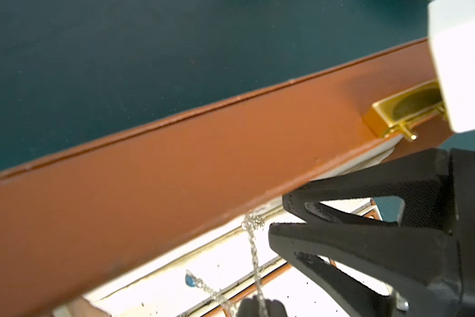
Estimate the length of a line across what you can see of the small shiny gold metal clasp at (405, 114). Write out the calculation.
Actual size ≈ 1.4 cm
Opposite edges: (397, 93), (415, 138)
Size in the image = √((415 - 397)² + (138 - 93)²) = 48 px
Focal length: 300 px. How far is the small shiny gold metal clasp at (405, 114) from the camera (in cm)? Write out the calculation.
Depth = focal length × actual size / size in the image = 300 × 1.4 / 48 = 8.8 cm
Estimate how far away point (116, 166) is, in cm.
7.1
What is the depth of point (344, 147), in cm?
8.3
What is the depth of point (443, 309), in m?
0.102
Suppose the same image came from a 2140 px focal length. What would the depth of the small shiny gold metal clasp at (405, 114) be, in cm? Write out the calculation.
Depth = focal length × actual size / size in the image = 2140 × 1.4 / 48 = 62.4 cm
